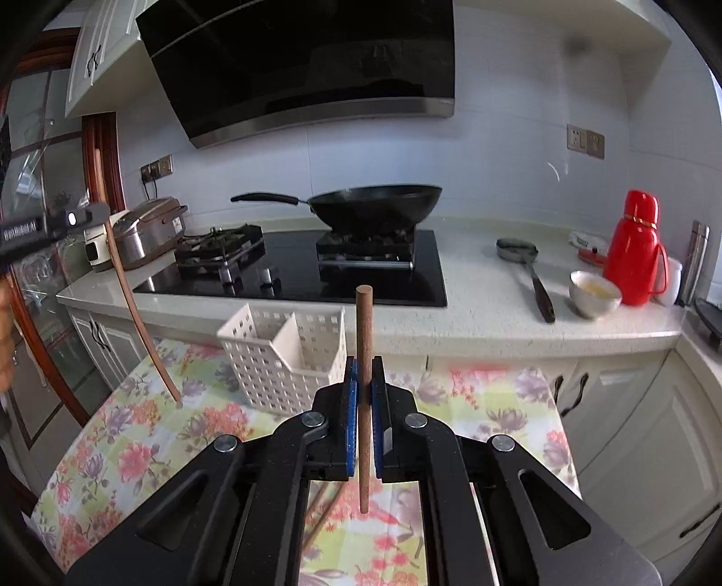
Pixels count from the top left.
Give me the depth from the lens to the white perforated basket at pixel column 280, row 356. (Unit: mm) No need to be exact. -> 303 mm.
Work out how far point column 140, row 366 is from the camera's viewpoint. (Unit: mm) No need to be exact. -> 459 mm.
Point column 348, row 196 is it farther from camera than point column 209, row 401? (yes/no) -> Yes.
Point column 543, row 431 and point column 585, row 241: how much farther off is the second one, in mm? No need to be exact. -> 350 mm.
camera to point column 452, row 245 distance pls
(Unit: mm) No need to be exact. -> 706 mm.
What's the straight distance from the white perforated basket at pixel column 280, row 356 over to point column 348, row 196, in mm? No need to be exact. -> 543 mm.
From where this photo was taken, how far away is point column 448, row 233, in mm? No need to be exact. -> 803 mm.
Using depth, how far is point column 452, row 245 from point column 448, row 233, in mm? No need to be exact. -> 115 mm.
